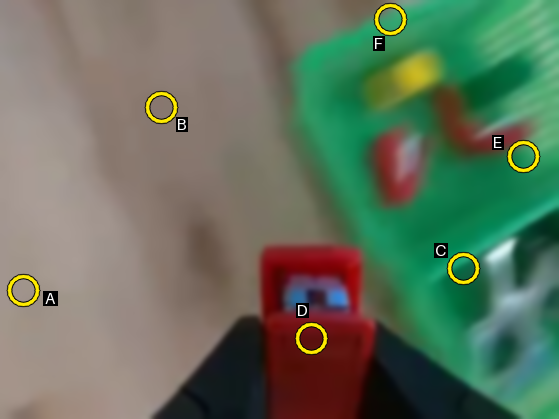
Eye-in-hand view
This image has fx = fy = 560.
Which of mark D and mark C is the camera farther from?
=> mark C
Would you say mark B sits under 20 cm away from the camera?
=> No
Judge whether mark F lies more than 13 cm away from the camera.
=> Yes
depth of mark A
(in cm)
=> 25
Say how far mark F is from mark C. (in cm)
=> 13
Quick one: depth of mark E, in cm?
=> 33
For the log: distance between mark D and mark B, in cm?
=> 21
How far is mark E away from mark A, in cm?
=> 28
